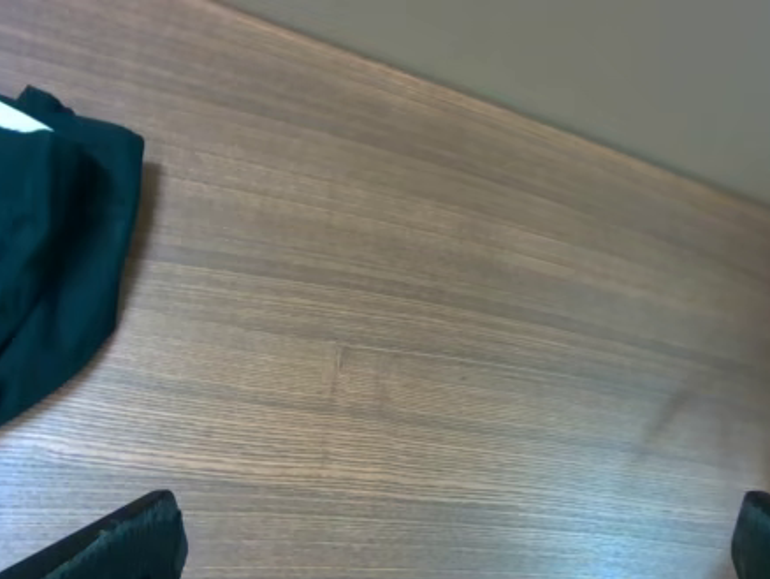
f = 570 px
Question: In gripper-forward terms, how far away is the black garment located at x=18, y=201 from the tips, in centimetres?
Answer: 23.5

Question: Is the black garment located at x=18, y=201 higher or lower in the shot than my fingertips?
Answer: higher

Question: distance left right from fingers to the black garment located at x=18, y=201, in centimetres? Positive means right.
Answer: -24.4

